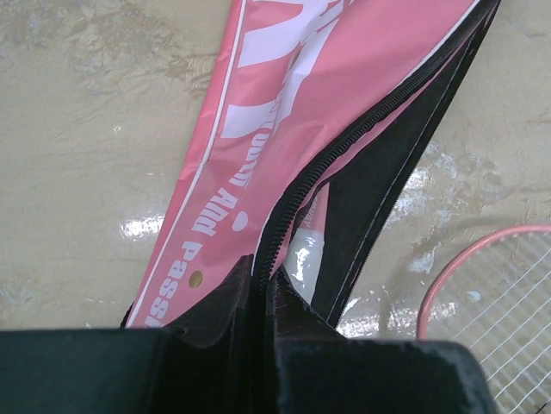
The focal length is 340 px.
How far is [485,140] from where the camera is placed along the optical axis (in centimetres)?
27.6

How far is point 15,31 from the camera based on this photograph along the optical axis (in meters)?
0.281

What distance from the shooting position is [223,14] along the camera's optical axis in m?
0.286

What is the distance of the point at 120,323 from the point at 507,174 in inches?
12.89

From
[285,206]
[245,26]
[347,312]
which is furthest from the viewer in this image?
[245,26]

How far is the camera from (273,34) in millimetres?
268

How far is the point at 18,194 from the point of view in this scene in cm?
26.2

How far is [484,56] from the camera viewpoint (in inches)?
11.27

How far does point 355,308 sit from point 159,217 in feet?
0.546

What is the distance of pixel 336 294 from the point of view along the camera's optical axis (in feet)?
0.841

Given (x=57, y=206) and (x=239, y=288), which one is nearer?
(x=239, y=288)

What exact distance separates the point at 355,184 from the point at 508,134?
0.138m

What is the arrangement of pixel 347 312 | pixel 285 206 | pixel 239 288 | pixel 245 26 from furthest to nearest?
pixel 245 26 → pixel 347 312 → pixel 285 206 → pixel 239 288

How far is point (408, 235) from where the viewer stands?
264mm

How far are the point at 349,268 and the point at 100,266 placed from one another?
19.1 cm

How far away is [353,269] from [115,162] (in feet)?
0.676

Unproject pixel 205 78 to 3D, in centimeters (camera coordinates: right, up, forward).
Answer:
(-6.3, 10.9, 27.8)

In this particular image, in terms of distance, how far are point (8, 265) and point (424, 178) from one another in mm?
333

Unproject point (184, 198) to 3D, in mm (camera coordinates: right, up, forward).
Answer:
(-74, 8, 258)

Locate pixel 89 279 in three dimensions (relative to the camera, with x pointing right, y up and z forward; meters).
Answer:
(-0.146, -0.053, 0.254)

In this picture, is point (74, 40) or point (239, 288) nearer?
point (239, 288)

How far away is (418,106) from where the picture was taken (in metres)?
0.274
